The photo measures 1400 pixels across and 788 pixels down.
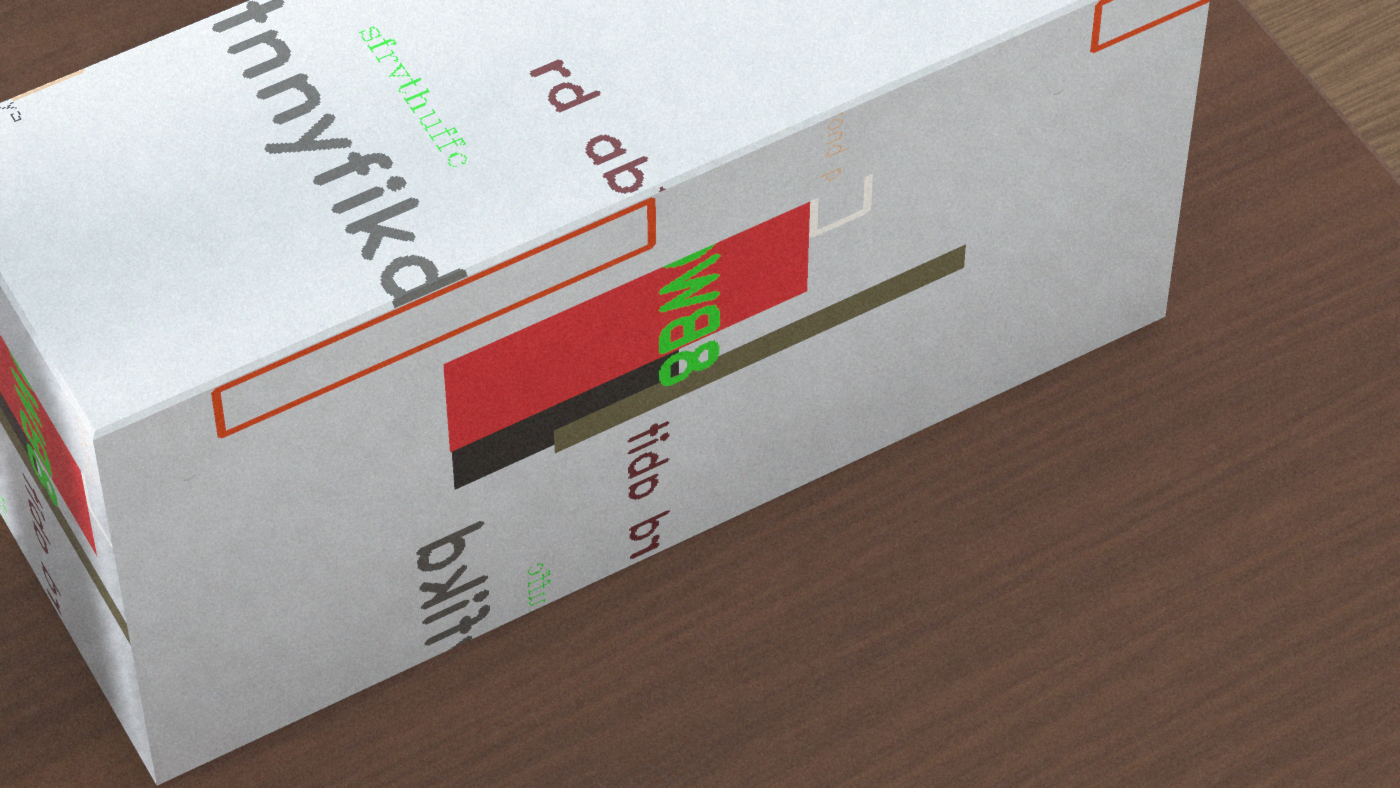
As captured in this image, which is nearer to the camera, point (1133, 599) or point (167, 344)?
point (167, 344)

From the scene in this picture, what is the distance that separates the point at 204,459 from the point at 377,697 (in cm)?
7.8

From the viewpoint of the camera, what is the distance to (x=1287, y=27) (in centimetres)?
170.3

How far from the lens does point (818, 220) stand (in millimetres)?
648

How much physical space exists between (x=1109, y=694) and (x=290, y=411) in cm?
14.2

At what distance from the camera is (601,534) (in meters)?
0.680

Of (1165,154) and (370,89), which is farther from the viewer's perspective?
(1165,154)

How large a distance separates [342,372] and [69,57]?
160 millimetres

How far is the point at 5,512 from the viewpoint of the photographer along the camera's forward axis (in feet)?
2.271

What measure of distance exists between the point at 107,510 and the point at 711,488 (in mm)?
113

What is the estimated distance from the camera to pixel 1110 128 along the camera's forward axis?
670mm

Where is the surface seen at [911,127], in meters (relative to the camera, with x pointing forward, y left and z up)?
(0.642, -0.031, 0.038)

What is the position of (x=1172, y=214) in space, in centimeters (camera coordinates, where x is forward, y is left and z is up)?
(69.8, -7.4, 2.8)

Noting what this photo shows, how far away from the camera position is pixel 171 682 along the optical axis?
0.649m

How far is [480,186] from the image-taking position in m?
0.621

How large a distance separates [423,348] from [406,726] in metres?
0.079

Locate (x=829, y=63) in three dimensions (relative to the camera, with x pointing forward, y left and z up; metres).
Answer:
(0.635, -0.018, 0.047)

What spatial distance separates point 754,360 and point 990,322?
0.046 metres

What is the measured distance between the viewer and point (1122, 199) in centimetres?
68.7

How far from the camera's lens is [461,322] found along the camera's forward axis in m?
0.620
